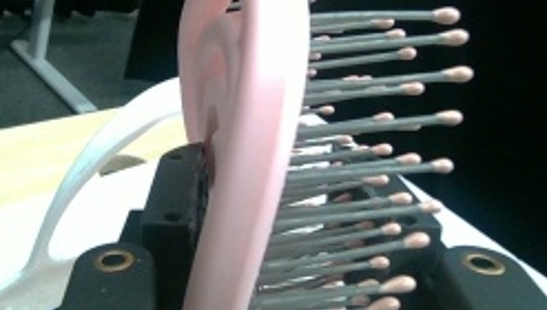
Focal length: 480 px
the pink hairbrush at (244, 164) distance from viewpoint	2.3 inches
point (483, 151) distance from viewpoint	46.8 inches
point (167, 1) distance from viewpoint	58.1 inches
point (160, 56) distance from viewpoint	61.5 inches
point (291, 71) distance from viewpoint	2.3 inches
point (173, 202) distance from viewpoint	3.3 inches
